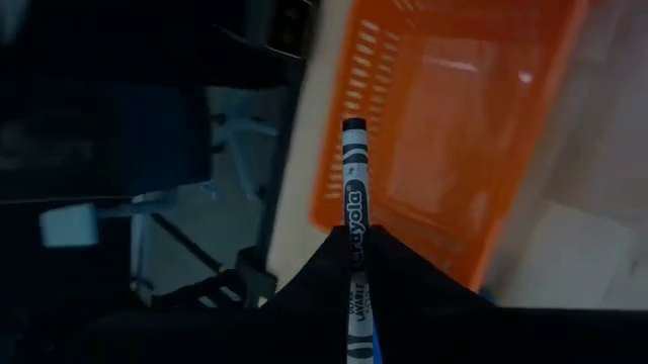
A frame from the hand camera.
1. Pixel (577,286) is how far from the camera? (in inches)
7.4 inches.
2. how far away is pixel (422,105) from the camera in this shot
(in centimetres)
22.4 centimetres.
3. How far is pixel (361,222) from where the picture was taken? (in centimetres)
10.4 centimetres.
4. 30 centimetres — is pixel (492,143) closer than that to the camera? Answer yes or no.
Yes.
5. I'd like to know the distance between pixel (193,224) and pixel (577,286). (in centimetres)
190.7 centimetres.
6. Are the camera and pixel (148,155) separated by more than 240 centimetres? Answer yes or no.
No.
